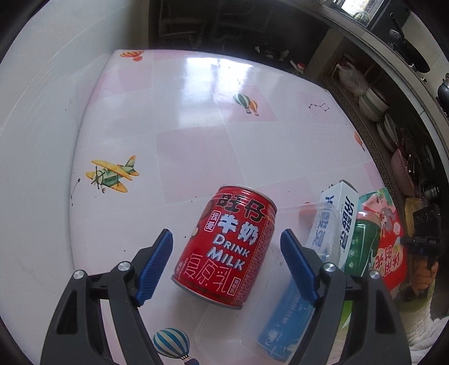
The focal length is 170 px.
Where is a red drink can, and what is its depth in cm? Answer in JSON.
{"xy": [220, 261], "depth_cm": 10.7}
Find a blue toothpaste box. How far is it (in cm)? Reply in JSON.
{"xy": [284, 330], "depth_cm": 11.4}
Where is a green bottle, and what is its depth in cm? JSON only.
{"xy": [365, 241], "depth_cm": 14.0}
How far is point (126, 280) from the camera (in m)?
0.06
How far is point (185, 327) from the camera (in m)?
0.13
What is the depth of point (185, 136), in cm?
21.1
